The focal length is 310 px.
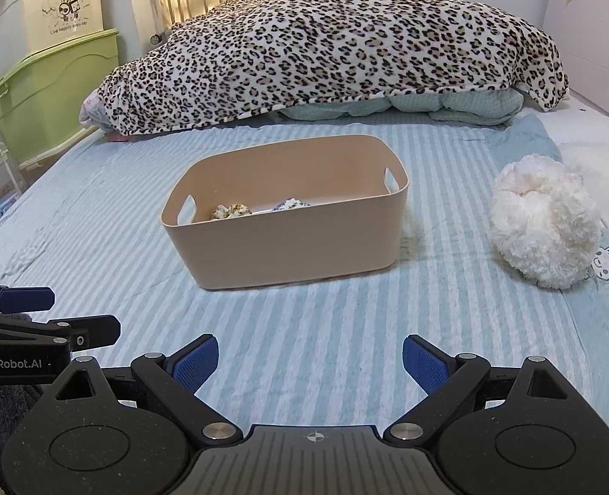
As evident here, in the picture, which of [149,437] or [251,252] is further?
[251,252]

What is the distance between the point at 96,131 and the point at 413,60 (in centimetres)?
128.0

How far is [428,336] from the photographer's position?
31.3 centimetres

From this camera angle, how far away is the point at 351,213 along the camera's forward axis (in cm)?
32.2

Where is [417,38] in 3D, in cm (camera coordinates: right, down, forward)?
(26.2, -50.5, 60.5)

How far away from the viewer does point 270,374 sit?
0.997 feet

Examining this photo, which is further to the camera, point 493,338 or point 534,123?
point 534,123

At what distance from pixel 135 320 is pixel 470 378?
0.409 metres

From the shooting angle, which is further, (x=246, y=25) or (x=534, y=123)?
(x=246, y=25)

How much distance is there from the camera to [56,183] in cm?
81.2

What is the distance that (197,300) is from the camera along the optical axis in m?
0.391

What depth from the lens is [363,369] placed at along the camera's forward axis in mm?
296

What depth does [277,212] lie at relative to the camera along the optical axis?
0.313 m

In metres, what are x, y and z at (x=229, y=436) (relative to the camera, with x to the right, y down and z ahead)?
(-0.015, 0.038, 0.055)

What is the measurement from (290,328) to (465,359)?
0.885 feet

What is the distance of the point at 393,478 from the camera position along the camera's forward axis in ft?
0.139

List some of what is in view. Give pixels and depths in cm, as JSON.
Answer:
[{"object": "bed", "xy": [317, 328], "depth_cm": 33.9}, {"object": "tan bin", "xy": [287, 248], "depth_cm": 34.8}]

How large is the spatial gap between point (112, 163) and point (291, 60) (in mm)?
590
